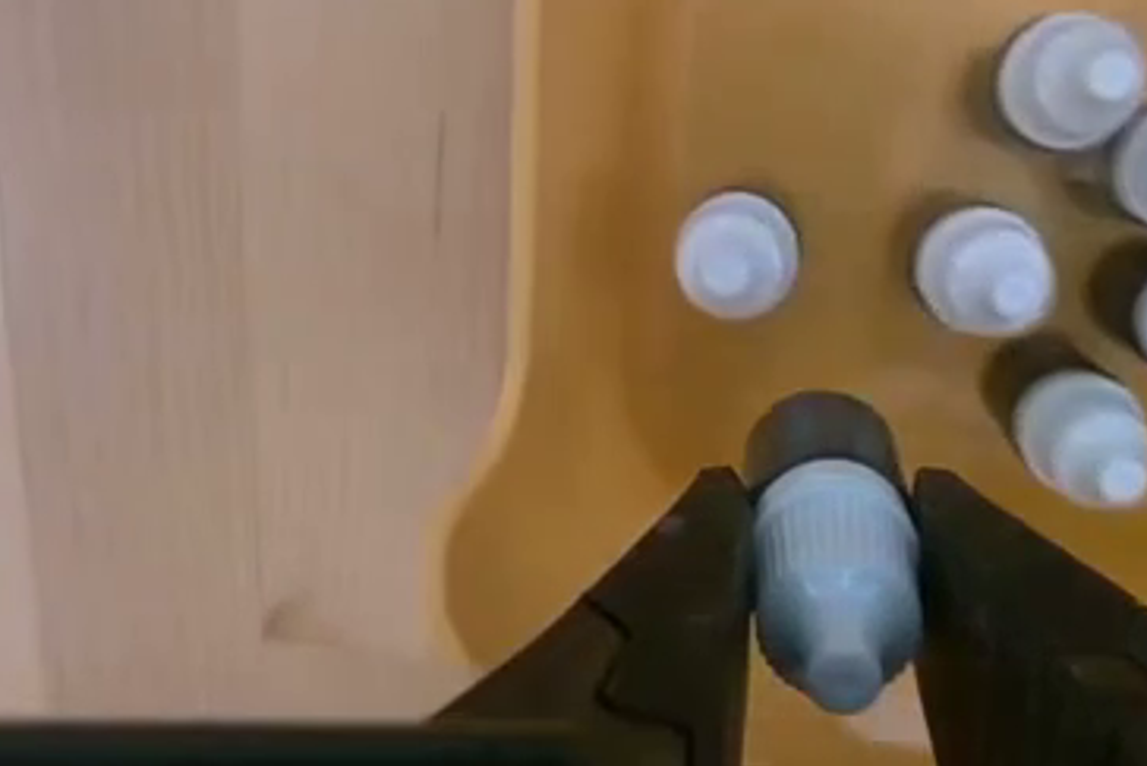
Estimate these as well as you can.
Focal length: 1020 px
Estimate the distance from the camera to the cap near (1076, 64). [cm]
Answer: about 12.8 centimetres
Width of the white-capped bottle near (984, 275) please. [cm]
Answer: about 1.8 centimetres
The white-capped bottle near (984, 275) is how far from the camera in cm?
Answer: about 13.6 centimetres
